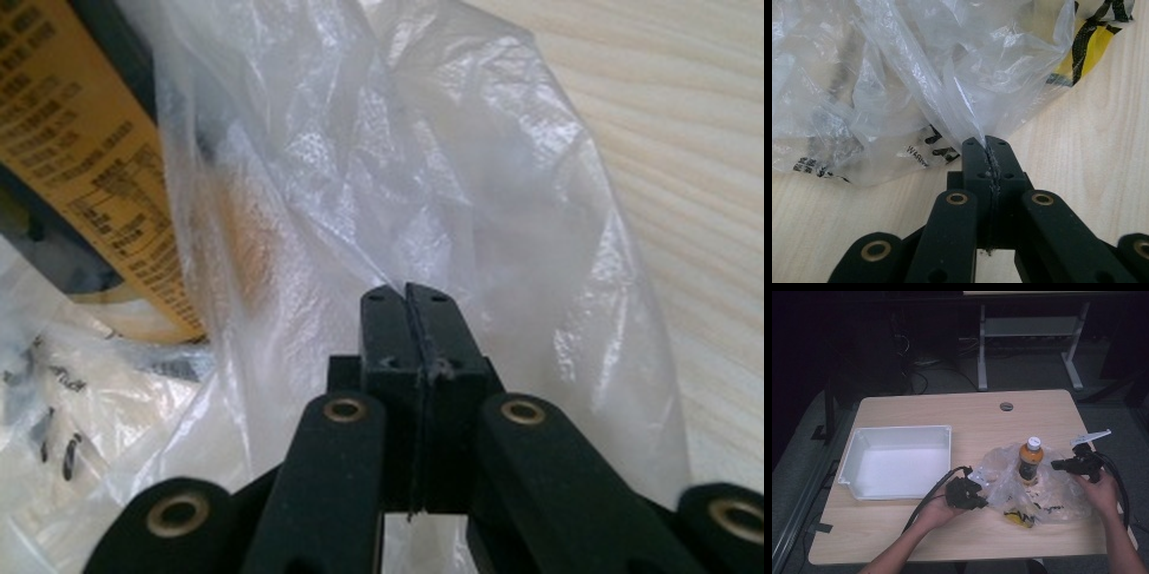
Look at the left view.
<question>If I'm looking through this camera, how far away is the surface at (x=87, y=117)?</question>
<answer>The surface at (x=87, y=117) sits about 8.7 centimetres away.</answer>
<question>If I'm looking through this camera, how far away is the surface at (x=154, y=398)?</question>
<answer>The surface at (x=154, y=398) sits about 13.4 centimetres away.</answer>
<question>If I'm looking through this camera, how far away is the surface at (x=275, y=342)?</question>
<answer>The surface at (x=275, y=342) sits about 13.5 centimetres away.</answer>
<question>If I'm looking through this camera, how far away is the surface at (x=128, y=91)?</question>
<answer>The surface at (x=128, y=91) sits about 9.2 centimetres away.</answer>
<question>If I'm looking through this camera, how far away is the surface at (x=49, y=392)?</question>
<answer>The surface at (x=49, y=392) sits about 14.3 centimetres away.</answer>
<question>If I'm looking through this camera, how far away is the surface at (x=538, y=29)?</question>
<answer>The surface at (x=538, y=29) sits about 18.1 centimetres away.</answer>
